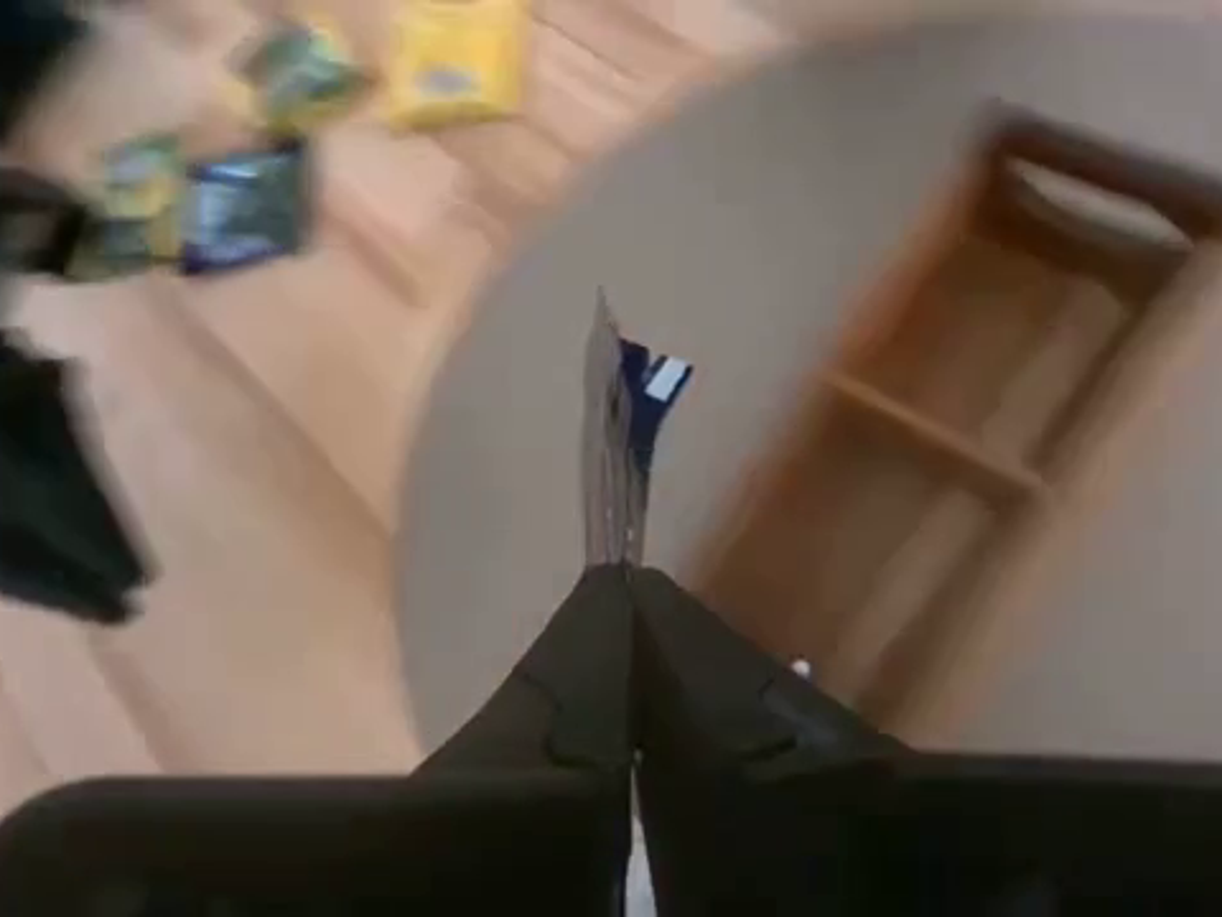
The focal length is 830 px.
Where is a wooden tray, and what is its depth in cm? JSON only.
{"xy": [1042, 301], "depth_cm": 25.9}
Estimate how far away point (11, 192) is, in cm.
21.8
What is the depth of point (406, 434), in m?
0.340
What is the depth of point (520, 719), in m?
0.065
